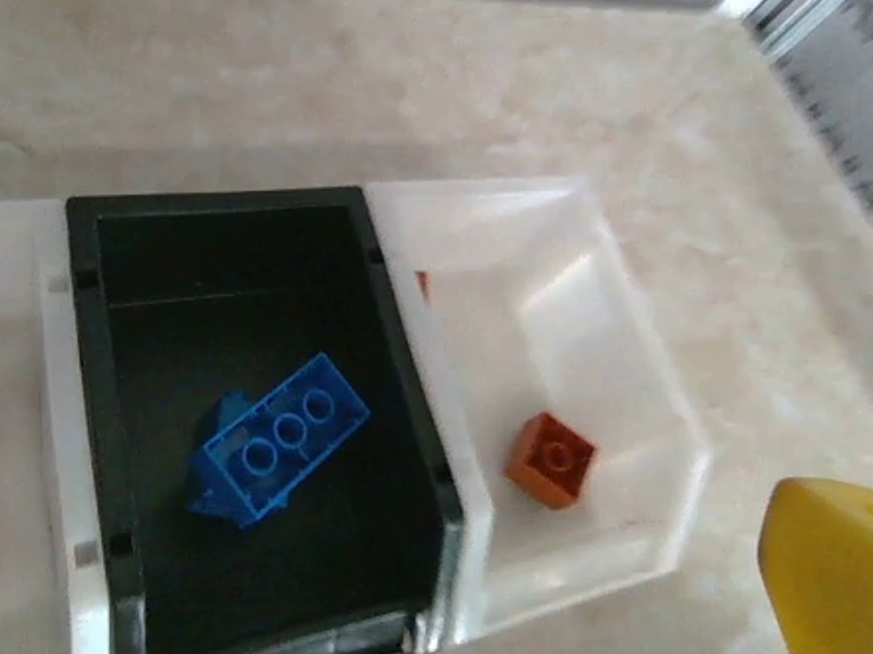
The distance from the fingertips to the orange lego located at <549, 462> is 29.9 cm.
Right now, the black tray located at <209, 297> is 28.1 cm from the gripper tips.
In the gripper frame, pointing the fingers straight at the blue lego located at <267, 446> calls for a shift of 3.8 cm to the left and 12.5 cm down.
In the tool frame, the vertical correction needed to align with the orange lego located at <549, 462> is 19.0 cm down.
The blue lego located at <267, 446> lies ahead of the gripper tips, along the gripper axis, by 15.3 cm.
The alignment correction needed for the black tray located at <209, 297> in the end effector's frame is 7.6 cm to the left and 11.6 cm down.
